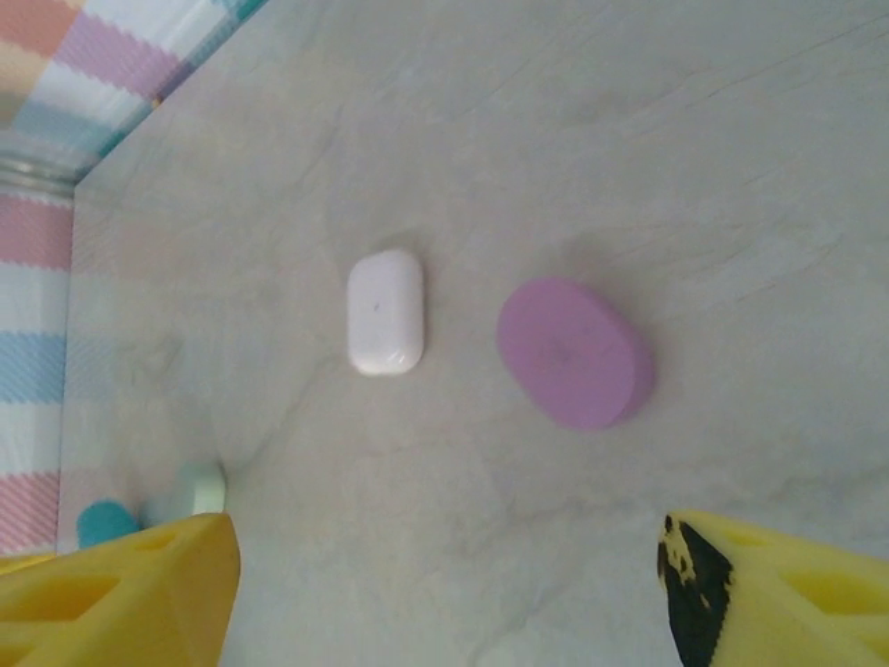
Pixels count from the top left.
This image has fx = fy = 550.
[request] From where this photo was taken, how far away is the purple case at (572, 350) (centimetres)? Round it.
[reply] 18 cm
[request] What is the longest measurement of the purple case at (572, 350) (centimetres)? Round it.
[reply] 6 cm
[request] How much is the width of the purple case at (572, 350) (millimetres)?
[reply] 42 mm
